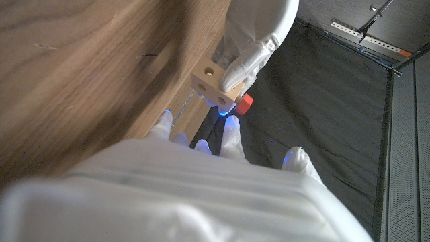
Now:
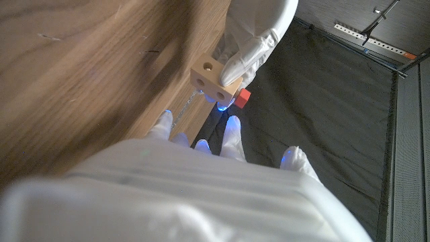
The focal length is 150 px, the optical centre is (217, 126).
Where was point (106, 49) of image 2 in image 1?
[103, 55]
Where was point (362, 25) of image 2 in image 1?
[359, 23]
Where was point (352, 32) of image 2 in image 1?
[349, 30]
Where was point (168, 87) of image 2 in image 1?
[166, 89]
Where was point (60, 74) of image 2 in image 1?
[57, 83]
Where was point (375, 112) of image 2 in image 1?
[371, 110]
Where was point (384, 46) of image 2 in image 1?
[380, 43]
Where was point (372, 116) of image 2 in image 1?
[368, 114]
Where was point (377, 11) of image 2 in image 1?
[373, 9]
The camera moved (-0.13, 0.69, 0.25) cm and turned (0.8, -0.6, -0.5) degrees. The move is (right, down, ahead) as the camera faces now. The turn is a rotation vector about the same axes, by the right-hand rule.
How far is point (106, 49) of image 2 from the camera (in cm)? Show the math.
Same point in image 1: (103, 55)
Lens distortion: small, but non-square pixels can throw off triangulation
Depth ≈ 15.4 cm
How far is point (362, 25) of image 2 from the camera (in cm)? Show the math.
Same point in image 1: (359, 23)
Lens distortion: small, but non-square pixels can throw off triangulation
Depth ≈ 138.1 cm
